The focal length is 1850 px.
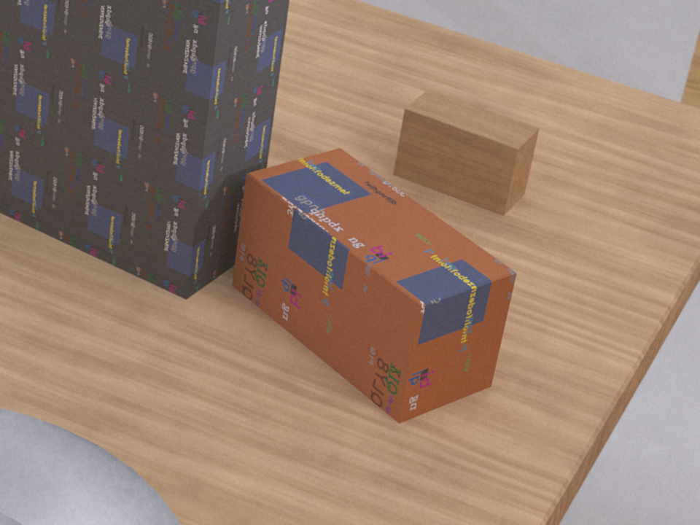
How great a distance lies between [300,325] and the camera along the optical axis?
92.5cm

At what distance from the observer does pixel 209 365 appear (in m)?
0.902

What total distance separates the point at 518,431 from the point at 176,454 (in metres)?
0.169

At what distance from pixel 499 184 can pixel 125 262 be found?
231 mm

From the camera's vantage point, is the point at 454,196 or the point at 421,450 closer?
the point at 421,450

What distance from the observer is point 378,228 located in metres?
0.899

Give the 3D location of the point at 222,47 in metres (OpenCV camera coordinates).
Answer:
(-0.061, -0.102, 0.877)

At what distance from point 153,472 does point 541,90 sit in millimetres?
491

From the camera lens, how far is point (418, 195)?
1.074 m

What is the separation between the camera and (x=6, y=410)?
82.3 cm

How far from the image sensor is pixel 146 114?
0.910 m

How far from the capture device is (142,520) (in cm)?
77.6

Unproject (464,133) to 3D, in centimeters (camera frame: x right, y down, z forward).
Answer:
(6.6, -7.4, 105.6)

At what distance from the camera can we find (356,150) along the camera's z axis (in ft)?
3.642

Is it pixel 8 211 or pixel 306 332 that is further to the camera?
pixel 8 211

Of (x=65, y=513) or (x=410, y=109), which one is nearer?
(x=65, y=513)

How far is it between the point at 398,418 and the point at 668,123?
405 mm
